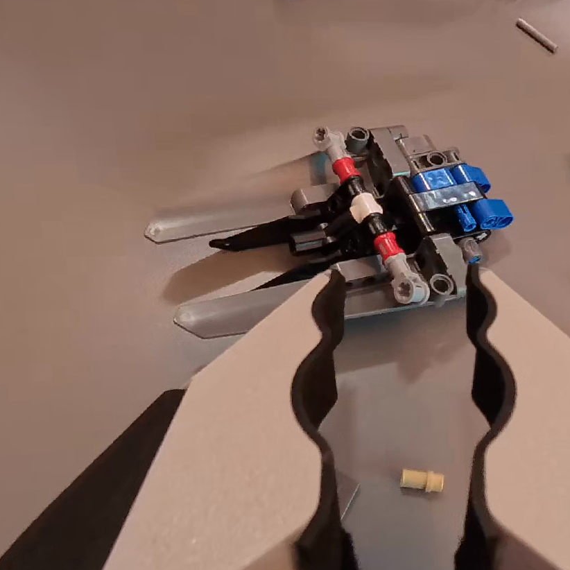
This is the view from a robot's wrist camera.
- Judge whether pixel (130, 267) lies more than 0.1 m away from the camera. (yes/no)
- yes
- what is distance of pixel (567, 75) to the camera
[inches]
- 9.4 in
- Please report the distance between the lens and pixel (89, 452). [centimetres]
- 16.8 cm
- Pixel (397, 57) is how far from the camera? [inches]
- 9.7 in
